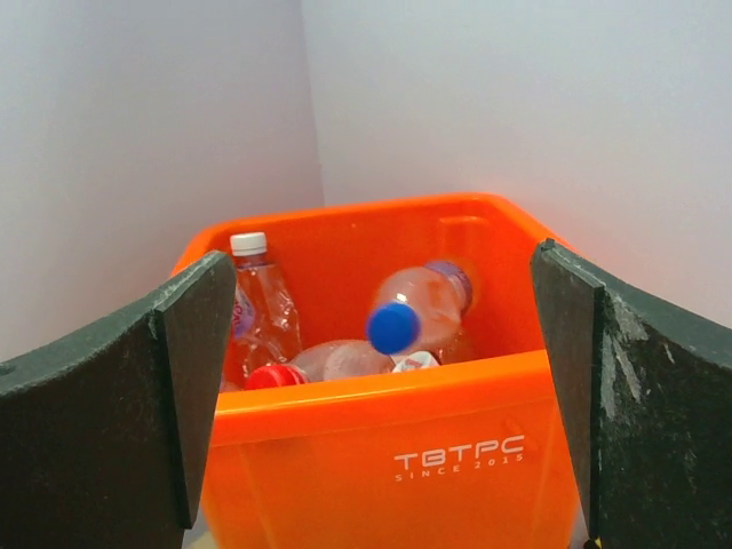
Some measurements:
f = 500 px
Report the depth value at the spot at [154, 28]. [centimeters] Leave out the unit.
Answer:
47.5
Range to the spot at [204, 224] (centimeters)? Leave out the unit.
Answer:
55.9
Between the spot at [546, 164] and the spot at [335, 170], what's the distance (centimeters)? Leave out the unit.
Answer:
29.7
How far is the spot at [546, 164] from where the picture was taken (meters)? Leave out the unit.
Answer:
0.441
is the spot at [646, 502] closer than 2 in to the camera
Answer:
No
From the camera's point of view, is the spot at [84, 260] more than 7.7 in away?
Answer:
Yes
